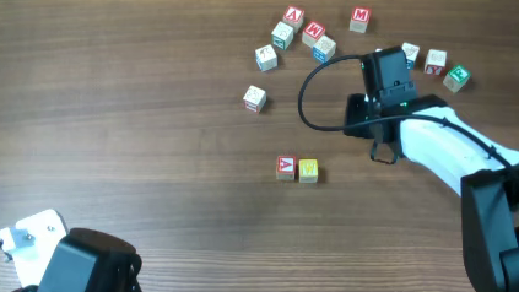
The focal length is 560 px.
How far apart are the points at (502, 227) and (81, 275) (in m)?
0.365
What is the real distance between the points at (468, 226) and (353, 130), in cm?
37.8
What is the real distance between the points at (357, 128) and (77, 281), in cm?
55.6
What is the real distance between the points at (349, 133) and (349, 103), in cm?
4.5
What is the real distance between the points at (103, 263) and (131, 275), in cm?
14.5
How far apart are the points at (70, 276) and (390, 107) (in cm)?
45.0
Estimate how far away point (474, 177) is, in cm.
51.8
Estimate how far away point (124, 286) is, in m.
0.593
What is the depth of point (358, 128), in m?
0.878
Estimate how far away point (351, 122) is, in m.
0.875
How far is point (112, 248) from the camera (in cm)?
45.9
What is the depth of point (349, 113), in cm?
87.2
